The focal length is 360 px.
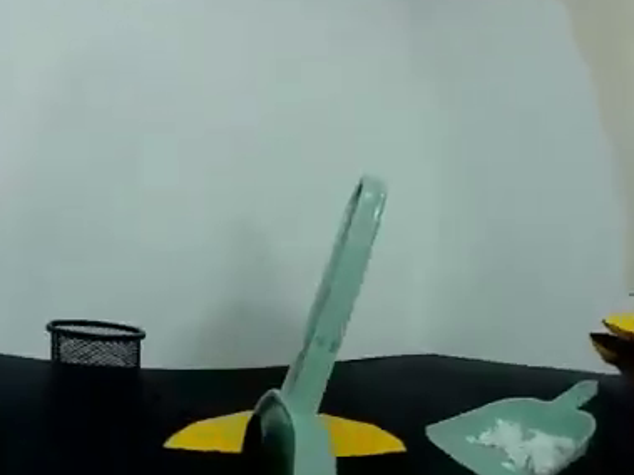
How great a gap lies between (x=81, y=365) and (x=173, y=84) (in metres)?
0.514

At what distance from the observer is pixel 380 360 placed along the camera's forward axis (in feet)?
2.428

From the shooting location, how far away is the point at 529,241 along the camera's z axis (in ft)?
2.228

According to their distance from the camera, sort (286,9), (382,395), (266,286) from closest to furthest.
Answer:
1. (382,395)
2. (266,286)
3. (286,9)

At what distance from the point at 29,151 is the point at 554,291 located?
1.000m

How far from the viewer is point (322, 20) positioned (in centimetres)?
77.3

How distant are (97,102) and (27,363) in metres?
0.426

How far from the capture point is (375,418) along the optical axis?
13.88 inches

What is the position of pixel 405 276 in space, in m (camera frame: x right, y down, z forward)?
(0.218, 0.094, 0.844)

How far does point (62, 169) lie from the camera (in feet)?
1.433

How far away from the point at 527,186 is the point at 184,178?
71.3 centimetres

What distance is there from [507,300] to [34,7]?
1.151m

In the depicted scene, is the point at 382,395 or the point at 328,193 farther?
the point at 328,193

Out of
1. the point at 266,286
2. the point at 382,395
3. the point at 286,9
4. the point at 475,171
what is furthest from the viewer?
the point at 475,171

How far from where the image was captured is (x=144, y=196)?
51.5 centimetres

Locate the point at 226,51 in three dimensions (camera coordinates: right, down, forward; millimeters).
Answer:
(-172, -375, 619)

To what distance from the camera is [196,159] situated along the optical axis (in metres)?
0.572

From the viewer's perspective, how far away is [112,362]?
0.226 meters

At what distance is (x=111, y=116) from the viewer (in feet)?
1.596

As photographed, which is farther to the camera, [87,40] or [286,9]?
[286,9]

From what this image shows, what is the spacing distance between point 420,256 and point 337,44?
22.71 inches

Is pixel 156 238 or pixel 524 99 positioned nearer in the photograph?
pixel 156 238

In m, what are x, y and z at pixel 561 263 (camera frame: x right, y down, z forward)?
(0.515, 0.047, 0.610)
